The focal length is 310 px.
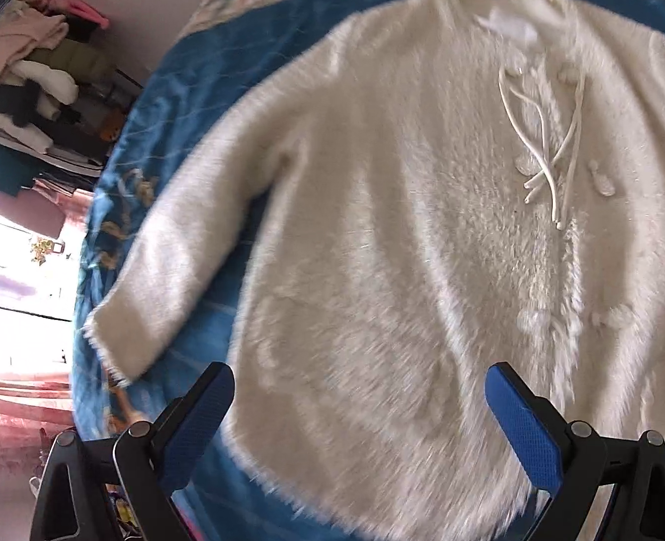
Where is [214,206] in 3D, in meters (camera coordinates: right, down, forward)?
(-0.106, -0.056, 0.251)

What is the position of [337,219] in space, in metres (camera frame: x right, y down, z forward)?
(0.004, -0.037, 0.215)

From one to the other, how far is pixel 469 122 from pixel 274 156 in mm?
163

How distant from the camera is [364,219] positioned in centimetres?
20.8

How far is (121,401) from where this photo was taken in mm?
291

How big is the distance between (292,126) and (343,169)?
0.070 metres

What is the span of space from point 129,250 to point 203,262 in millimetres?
187

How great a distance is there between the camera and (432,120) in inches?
8.08

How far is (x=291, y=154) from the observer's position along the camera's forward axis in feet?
0.793

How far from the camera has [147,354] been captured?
0.279m

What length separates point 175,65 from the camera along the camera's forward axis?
1.355 feet

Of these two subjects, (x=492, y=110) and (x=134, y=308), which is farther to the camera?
(x=134, y=308)

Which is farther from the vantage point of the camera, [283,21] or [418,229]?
[283,21]

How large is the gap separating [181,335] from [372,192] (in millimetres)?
221

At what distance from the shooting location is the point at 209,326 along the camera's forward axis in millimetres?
252

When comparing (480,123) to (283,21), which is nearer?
(480,123)

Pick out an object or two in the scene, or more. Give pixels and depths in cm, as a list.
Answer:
- fuzzy coat [406,243]: 19.4 cm
- blue bedspread [207,84]: 34.9 cm

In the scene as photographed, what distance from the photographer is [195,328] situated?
0.853 feet
